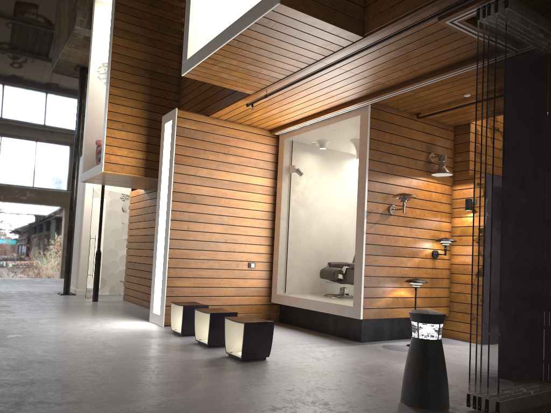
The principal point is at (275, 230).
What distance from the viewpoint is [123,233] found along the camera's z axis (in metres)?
10.9

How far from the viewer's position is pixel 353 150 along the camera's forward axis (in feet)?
26.6

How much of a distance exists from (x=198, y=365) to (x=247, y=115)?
12.6ft

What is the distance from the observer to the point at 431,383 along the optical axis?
342 centimetres

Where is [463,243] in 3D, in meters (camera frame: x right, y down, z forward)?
(2.65, 0.18, 6.71)

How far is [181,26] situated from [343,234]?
177 inches

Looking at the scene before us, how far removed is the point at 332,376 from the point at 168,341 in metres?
2.19

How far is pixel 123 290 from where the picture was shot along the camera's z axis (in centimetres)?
1093

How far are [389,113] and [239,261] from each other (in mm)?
3050

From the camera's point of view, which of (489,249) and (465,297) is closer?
(489,249)

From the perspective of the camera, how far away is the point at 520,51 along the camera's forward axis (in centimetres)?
350

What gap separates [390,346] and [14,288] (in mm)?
9338

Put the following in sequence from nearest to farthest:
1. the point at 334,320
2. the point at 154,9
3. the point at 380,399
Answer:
the point at 380,399
the point at 334,320
the point at 154,9

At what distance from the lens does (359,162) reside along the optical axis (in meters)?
6.08

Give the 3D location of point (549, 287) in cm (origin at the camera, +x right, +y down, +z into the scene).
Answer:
(211, 44, 366)

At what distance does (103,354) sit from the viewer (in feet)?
15.3

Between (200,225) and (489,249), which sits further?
(200,225)

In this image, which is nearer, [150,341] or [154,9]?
[150,341]

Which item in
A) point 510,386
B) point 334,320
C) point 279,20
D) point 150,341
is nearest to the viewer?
point 510,386

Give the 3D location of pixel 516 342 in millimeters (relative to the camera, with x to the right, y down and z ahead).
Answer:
(1719, 798, 3394)

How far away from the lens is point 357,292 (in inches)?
234

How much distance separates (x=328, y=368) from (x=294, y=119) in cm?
383

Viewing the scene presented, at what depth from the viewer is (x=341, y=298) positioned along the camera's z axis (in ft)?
23.4
